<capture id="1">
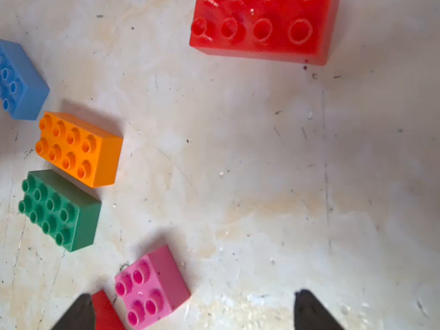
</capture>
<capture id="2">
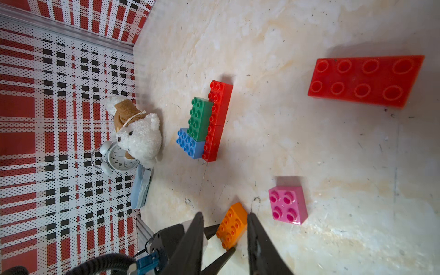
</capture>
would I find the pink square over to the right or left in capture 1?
left
